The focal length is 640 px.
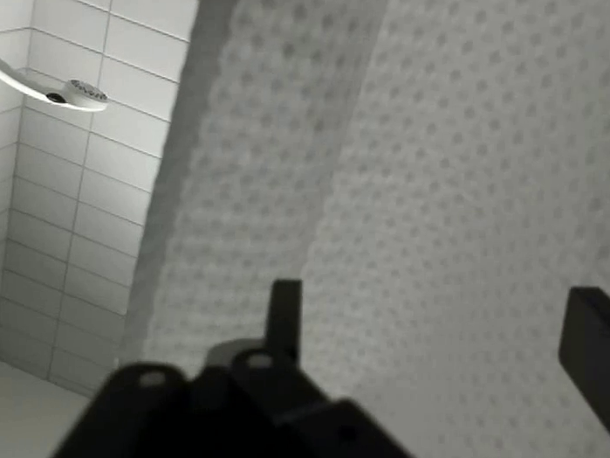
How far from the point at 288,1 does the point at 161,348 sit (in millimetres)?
109

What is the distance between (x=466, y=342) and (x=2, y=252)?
4.376 ft

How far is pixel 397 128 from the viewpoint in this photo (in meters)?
0.202

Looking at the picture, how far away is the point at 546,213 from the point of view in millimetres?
193

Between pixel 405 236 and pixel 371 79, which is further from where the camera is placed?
pixel 405 236

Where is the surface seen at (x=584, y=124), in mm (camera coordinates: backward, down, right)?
(-180, -30, 79)

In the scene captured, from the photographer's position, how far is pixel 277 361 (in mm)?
120

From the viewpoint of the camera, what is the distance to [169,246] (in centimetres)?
17.7

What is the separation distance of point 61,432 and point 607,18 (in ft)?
4.717

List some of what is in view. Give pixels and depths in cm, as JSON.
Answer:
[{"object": "curtain", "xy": [502, 150], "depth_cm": 19.7}]

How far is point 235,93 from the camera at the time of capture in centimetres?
16.0

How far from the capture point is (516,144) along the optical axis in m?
0.194

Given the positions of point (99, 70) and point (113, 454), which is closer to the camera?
point (113, 454)

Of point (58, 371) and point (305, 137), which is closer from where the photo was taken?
point (305, 137)

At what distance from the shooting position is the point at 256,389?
0.363ft

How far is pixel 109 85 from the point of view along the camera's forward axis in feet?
3.843

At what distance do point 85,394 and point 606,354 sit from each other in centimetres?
150.0

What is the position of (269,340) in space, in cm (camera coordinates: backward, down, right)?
(-12.9, 2.3, -0.7)
